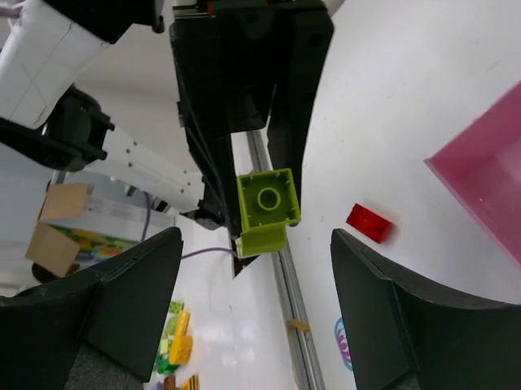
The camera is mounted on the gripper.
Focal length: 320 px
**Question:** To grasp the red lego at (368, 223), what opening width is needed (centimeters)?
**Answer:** 3.1 cm

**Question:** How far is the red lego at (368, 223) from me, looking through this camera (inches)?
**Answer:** 16.5 in

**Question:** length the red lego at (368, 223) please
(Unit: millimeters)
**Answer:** 61 mm

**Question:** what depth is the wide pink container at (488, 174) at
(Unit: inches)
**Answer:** 13.2 in

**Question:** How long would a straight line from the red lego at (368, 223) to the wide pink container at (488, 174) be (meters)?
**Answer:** 0.145 m

